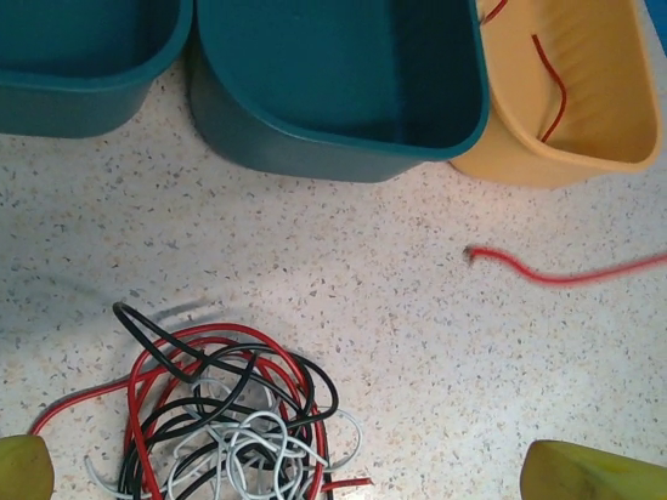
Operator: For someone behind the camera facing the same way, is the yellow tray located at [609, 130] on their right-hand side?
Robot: yes
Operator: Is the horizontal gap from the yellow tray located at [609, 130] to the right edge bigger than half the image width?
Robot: no
